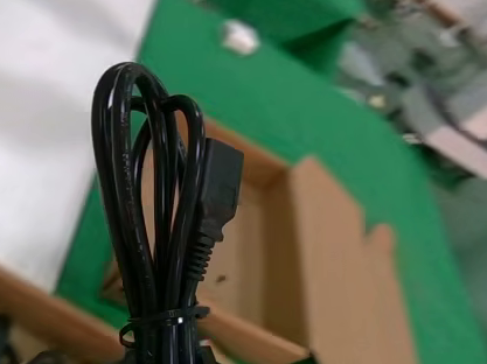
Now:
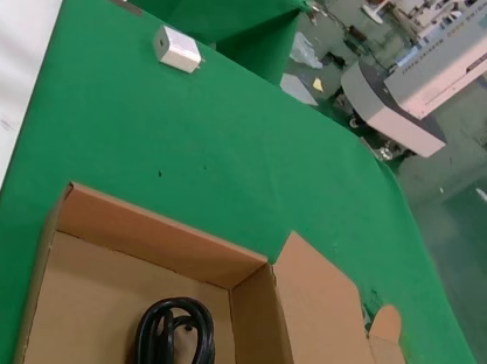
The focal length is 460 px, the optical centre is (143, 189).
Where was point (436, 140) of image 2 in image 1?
out of view
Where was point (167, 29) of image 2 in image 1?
[231, 22]
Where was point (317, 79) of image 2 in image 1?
[377, 96]
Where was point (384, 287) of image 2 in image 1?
[388, 223]
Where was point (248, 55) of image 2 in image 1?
[302, 58]
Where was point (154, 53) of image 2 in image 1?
[220, 38]
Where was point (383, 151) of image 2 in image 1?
[441, 168]
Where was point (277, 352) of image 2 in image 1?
[288, 216]
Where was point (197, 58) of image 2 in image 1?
[251, 44]
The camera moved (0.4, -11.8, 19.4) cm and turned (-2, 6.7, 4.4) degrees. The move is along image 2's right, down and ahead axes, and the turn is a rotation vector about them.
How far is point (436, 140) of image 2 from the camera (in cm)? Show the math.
In image 1: out of view, so can't triangulate
Depth by eye ≈ 289.3 cm
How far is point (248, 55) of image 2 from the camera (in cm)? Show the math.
In image 1: (302, 58)
Lens distortion: small
Without the rotation = (302, 58) rotated by (2, -6.7, -4.4) degrees = (235, 35)
Shift in y = 35 - 55 = -20 px
Pixels from centre = 35 - 189 = -154 px
Depth = (focal length × move down - pixels from centre × move ahead) / shift = (460 × (-11.8) - (-154) × 19.4) / (-20) = (-5428 - (-2987.6)) / (-20) = -2440.4 / (-20) = 122.0 cm
